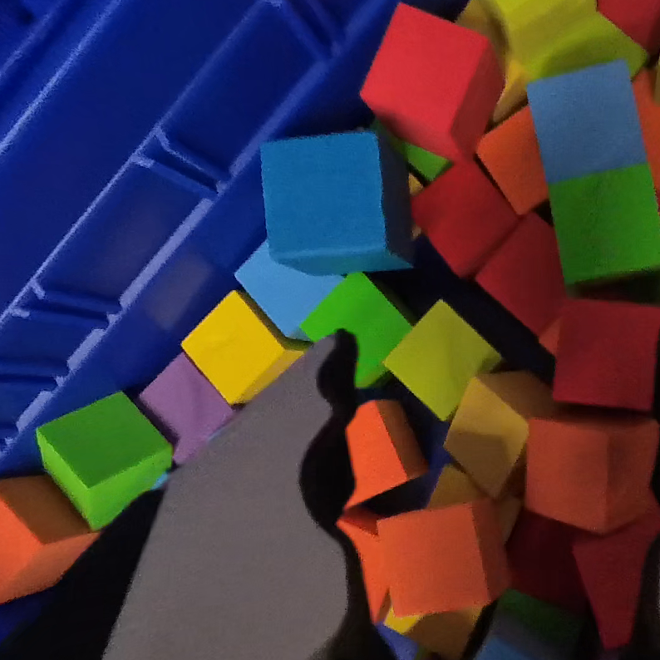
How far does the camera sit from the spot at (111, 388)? ~22.4 cm.
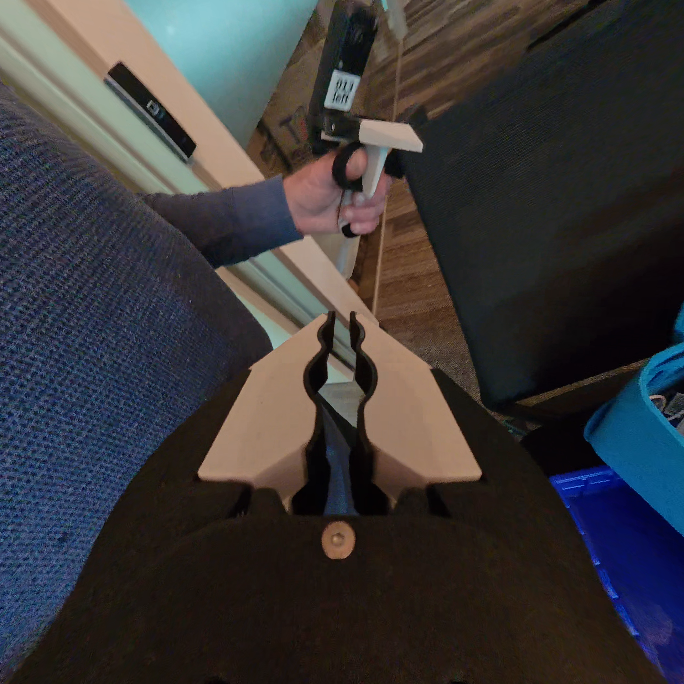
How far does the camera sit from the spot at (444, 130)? ~26.3 cm.
